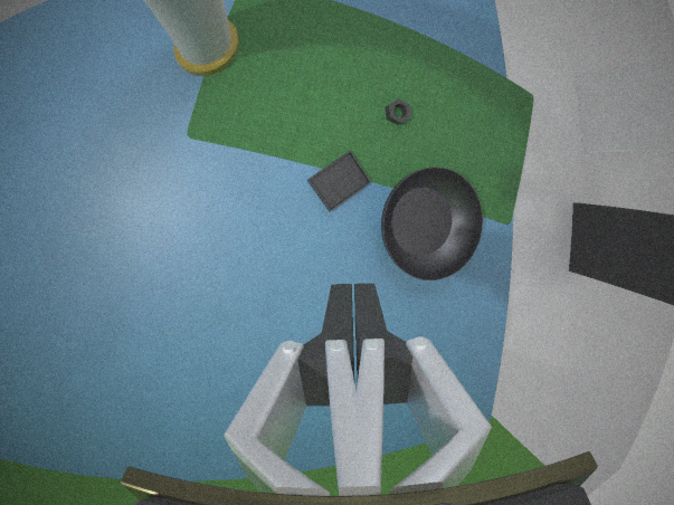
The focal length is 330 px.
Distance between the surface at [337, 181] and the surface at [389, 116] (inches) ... 4.7 inches
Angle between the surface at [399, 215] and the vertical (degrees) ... 89°
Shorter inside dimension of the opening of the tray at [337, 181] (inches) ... 2.0 inches
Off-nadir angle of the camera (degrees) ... 16°
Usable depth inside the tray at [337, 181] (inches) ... 0.3 inches
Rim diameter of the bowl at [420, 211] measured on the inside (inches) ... 6.2 inches
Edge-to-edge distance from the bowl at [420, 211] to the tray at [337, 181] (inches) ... 1.2 inches
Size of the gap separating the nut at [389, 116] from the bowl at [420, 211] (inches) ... 2.9 inches
